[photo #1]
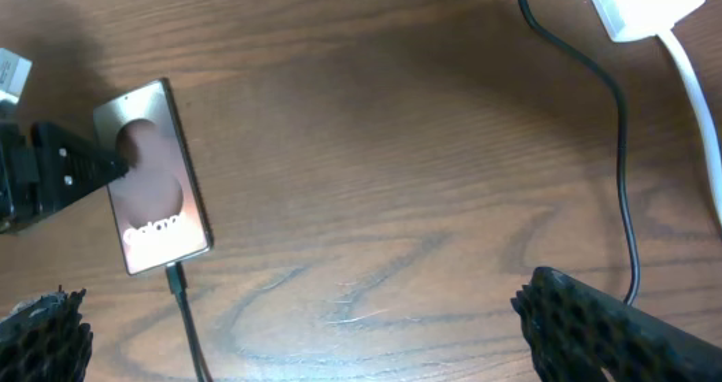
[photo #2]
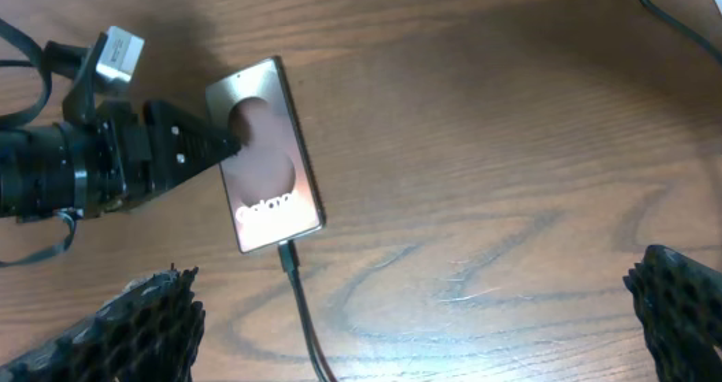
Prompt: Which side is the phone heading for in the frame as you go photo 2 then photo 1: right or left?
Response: Left.

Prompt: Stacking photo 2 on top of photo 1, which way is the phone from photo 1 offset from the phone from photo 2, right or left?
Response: Left.

